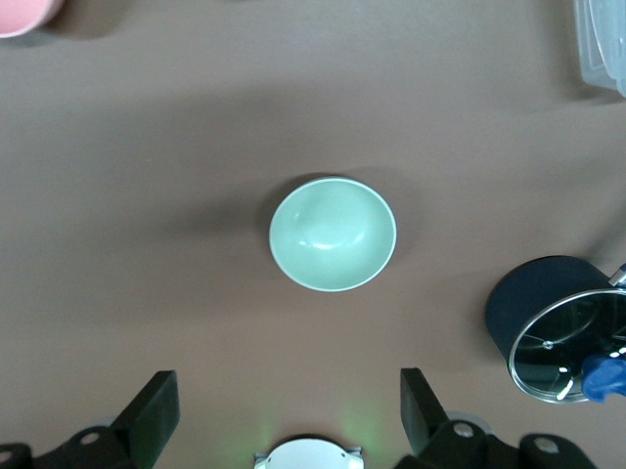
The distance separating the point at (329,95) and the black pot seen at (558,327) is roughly 39.5cm.
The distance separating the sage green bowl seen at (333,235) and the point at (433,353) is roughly 24.4cm.
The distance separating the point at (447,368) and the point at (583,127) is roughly 36.2cm.
